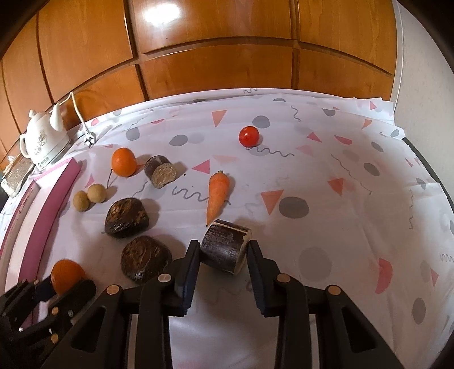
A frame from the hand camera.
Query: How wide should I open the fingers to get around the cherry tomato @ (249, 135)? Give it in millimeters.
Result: 29 millimeters
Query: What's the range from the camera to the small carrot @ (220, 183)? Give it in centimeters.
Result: 17.4 centimeters
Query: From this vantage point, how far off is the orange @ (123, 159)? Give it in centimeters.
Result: 20.0 centimeters
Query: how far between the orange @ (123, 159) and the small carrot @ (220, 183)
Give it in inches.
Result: 5.3 inches
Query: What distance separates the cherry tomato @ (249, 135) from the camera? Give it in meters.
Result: 0.228 meters
